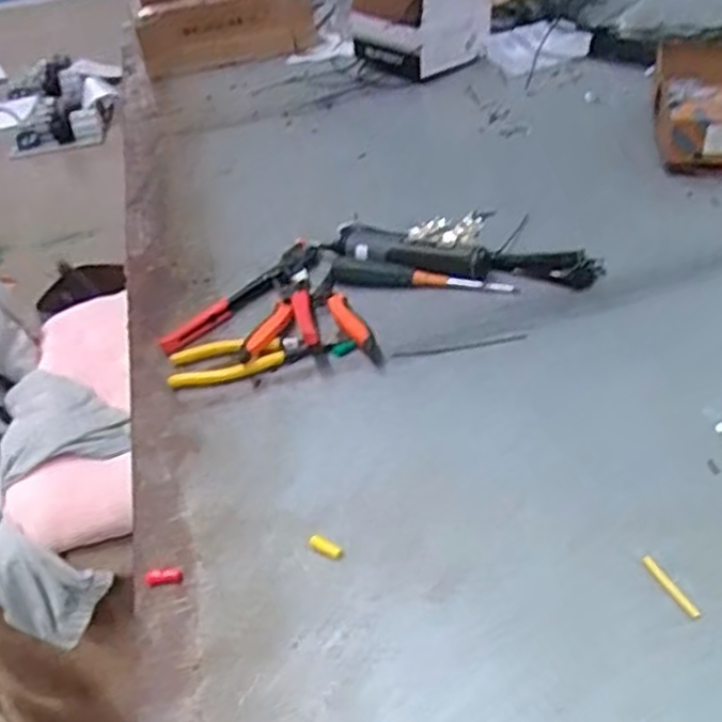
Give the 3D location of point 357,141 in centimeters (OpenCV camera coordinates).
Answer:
(-0.3, -28.6, 103.1)

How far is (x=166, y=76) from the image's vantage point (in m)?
1.299

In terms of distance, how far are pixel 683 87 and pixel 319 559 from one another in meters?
0.768

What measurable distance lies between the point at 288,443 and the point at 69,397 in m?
0.394

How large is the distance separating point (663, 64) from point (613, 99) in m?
0.096

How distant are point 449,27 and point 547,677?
981 mm

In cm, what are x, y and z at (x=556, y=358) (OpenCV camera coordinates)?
(16.8, -0.2, 64.9)

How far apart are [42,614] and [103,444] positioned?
0.178m

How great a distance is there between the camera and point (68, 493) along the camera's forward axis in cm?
78.4

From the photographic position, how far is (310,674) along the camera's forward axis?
0.456 metres

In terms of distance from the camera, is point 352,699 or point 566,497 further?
point 566,497

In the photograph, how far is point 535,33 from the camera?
47.19 inches

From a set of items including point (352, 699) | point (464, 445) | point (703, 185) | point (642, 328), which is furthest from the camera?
point (703, 185)

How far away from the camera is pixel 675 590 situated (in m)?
0.468

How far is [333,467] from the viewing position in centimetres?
58.4

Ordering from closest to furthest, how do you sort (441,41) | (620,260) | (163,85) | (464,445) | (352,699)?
(352,699) < (464,445) < (620,260) < (441,41) < (163,85)

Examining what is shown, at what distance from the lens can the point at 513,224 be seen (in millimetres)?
823

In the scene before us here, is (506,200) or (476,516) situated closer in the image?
(476,516)

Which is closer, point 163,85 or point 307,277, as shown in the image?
point 307,277

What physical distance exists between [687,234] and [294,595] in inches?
21.80

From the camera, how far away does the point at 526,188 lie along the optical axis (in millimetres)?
882

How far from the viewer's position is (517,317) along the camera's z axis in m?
0.708

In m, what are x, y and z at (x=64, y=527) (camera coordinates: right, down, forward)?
(-0.285, 0.161, 0.747)
